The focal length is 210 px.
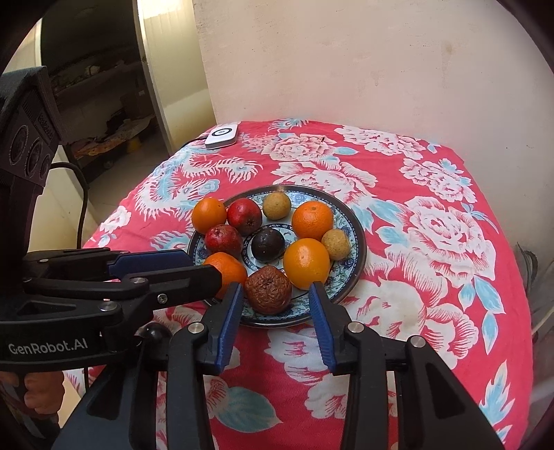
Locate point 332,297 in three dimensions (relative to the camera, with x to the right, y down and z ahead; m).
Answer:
(0.036, 0.044, 0.135)

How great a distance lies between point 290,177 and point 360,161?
11.1 cm

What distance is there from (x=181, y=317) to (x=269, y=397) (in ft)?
0.29

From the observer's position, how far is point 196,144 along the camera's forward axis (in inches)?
15.77

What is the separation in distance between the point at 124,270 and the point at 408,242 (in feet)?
0.75

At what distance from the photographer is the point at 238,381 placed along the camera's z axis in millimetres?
110

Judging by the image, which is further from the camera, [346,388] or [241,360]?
[241,360]

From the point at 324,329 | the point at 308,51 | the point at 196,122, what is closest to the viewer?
the point at 324,329

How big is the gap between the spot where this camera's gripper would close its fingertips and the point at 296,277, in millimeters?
15

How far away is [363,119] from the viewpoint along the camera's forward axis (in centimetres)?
36.3

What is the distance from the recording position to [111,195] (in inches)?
58.89

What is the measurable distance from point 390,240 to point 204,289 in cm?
15.9

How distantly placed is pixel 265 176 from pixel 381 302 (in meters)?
0.20

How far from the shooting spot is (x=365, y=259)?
14.7 cm

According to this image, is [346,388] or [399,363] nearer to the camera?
[399,363]

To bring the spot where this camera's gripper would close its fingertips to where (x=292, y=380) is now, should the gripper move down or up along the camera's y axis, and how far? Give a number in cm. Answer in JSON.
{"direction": "down", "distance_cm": 5.4}

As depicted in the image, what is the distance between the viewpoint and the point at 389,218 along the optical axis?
195 mm

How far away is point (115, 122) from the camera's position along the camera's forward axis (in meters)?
2.21

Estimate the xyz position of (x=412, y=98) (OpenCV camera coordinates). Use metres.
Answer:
(0.259, -0.259, 0.288)

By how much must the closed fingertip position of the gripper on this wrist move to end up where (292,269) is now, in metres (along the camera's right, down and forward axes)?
(0.008, -0.012, 0.009)

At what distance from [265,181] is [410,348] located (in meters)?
0.24

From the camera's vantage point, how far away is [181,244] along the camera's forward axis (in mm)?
200

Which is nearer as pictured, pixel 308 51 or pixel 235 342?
pixel 235 342

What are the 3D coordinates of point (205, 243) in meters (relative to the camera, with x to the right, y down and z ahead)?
(-0.056, 0.008, 0.160)

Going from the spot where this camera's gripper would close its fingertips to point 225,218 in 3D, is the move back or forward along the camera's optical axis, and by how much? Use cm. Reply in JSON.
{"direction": "forward", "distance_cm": 4.7}

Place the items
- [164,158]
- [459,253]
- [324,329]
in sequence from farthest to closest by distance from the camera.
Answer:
[164,158], [459,253], [324,329]

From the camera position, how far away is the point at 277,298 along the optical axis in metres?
0.12
